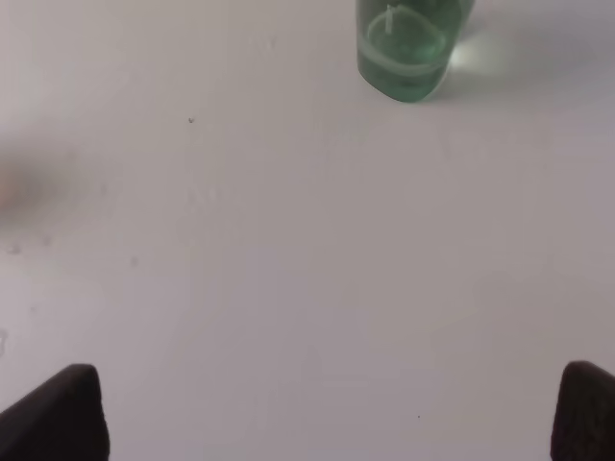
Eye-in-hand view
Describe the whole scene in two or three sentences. A pale, mostly bare surface with a few small specks and marks fills the view. A green, see-through glass-like object stands at the top, partly cut off by the edge of the photo. Dark gripper tips show in the two bottom corners, and a blurry pinkish-brown shape is at the left edge.
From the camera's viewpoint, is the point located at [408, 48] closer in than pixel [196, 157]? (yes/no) Yes
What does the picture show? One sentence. It shows a pale surface with a green translucent object at the top and dark gripper tips in the bottom corners.
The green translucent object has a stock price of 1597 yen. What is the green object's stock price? The green object's stock price is 1597 yen.
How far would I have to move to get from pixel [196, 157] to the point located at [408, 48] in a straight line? 174 millimeters
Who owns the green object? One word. Unknown
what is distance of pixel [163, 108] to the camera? 441 millimeters
